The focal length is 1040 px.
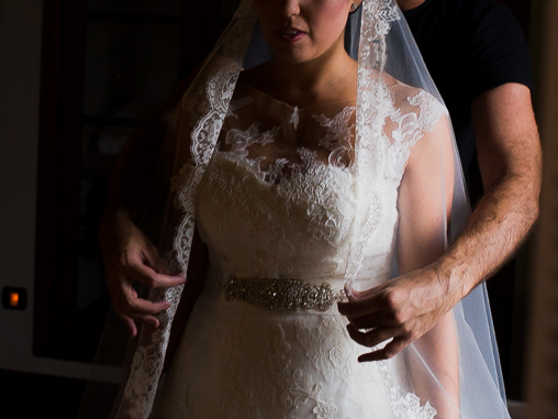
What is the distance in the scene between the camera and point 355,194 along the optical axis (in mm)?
1675

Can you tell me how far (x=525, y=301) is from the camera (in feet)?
15.5

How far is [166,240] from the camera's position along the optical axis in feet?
5.89

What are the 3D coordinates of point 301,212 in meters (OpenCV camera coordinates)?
(0.03, 0.00, 1.68)

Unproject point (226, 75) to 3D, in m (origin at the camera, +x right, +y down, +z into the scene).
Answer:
(-0.09, -0.23, 1.80)

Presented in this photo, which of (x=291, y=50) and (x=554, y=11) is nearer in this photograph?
(x=554, y=11)

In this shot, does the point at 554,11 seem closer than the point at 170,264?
Yes

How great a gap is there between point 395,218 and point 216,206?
0.29 m

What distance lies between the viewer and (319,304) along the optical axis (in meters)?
1.72

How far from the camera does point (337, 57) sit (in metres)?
1.76

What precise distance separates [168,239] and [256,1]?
43cm

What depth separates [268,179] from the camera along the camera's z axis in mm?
1715

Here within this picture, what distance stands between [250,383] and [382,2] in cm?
66

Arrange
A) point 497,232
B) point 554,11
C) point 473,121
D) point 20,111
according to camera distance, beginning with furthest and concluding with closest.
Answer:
point 20,111
point 473,121
point 497,232
point 554,11

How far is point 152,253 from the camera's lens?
170 centimetres

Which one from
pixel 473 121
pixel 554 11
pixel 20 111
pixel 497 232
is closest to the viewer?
pixel 554 11

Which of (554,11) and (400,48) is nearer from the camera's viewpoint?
(554,11)

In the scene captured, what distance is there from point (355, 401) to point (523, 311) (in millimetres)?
3043

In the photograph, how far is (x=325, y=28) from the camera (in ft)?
5.46

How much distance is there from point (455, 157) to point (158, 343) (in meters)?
0.58

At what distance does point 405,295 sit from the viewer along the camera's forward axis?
56.2 inches

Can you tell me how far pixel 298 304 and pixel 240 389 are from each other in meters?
0.17

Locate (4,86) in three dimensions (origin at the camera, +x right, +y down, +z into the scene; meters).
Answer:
(-1.10, -0.49, 4.09)
